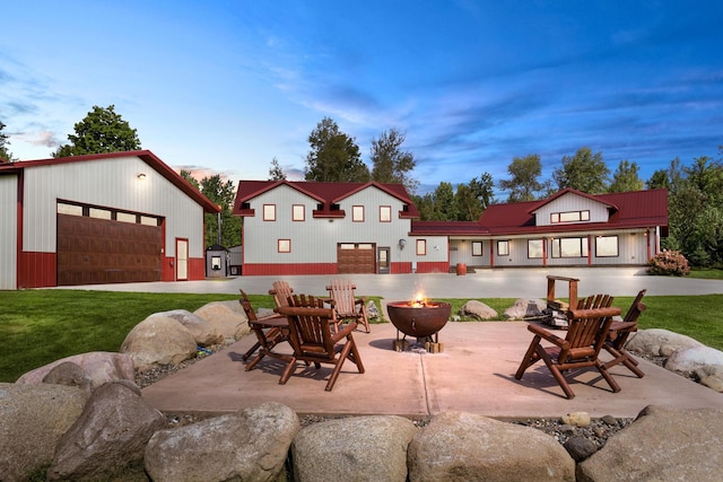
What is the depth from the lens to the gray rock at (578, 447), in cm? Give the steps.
Edge pixels: (572, 436), (588, 457)
Actual size across the view ≈ 21.0 cm
Size in the image = √((588 - 572)² + (457 - 436)²) = 26 px
Focal length ≈ 440 px
Depth = focal length × actual size / size in the image = 440 × 21.0 / 26 = 355.4 cm
